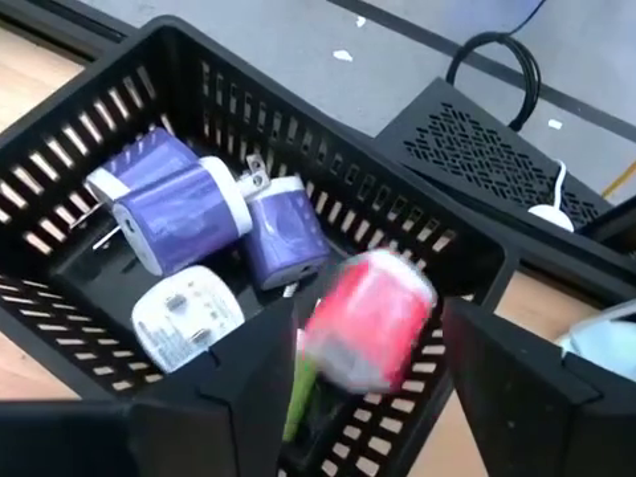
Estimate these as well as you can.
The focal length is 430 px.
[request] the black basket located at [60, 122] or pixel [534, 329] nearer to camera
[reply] The black basket located at [60, 122]
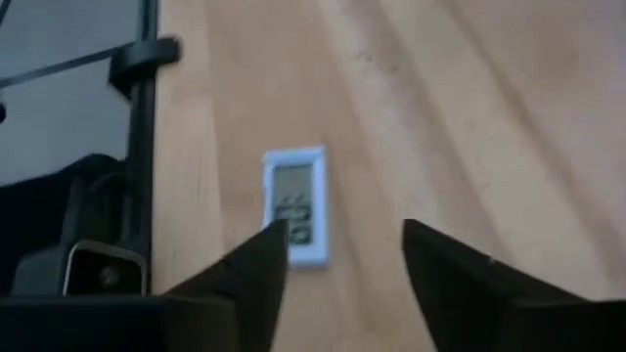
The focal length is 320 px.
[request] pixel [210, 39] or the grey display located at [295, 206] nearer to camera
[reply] The grey display located at [295, 206]
